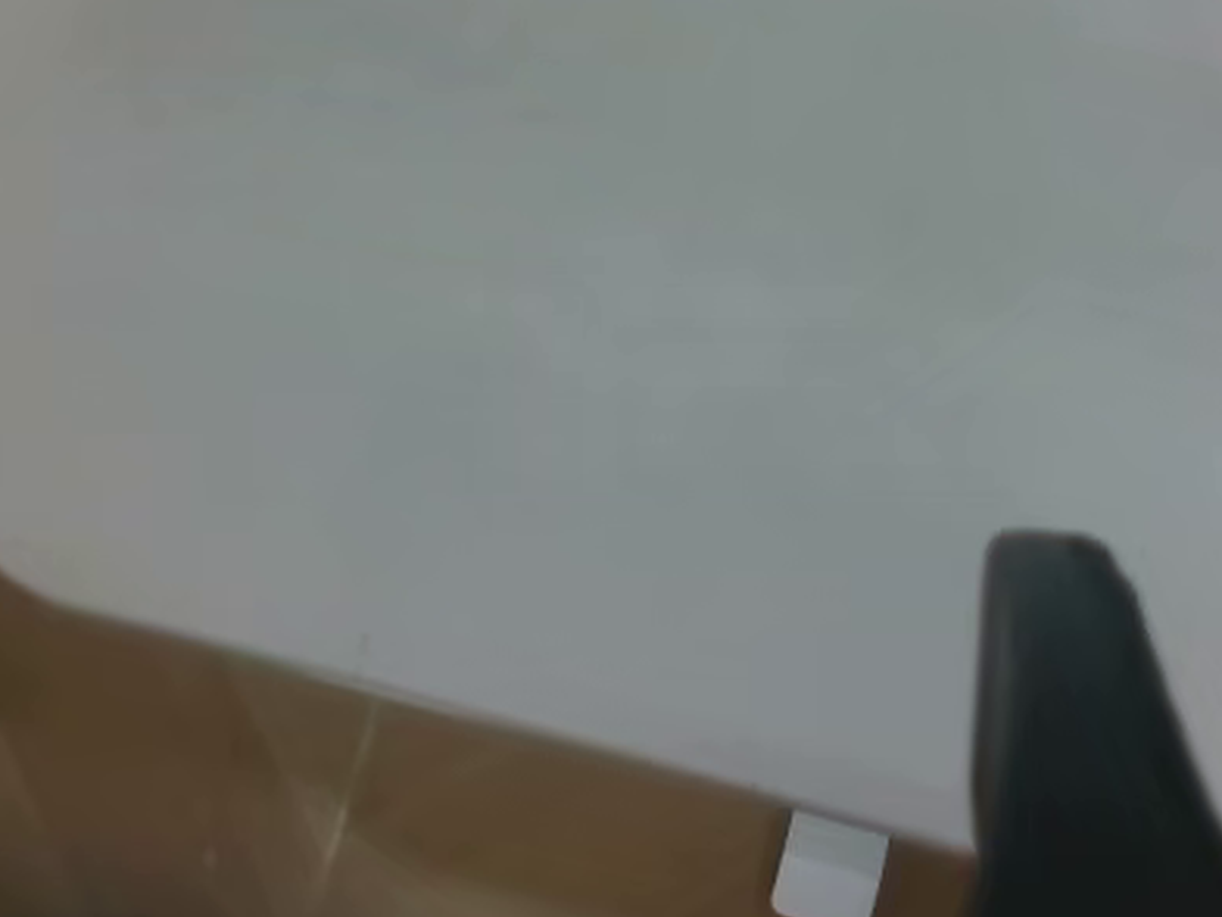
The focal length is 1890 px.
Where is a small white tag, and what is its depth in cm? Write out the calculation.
Position in the image: (837, 871)
Edge pixels: (779, 859), (882, 885)
Apparent span = sqrt((882 - 779)^2 + (885 - 859)^2) = 106 px
Physical span ≈ 2.1 cm
Depth = focal length * physical span / apparent span = 1890 * 2.1 / 106 = 37.4 cm
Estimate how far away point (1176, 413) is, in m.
0.43
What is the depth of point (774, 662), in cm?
40.3
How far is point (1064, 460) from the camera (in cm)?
42.1
